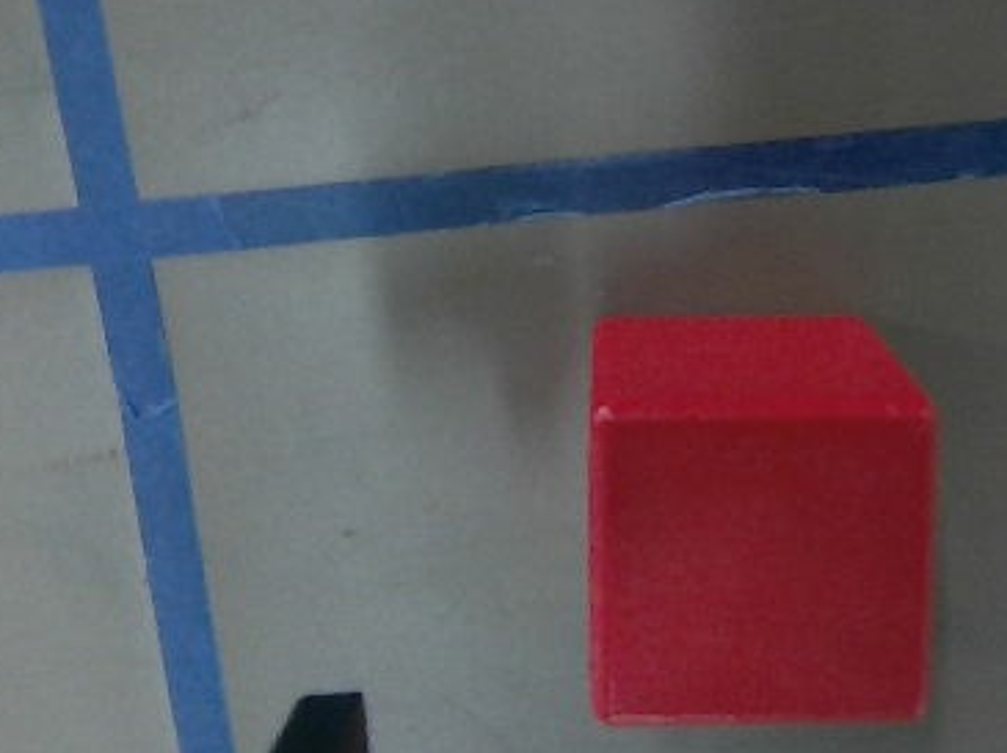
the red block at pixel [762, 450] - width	4.7 centimetres
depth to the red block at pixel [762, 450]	17.6 centimetres
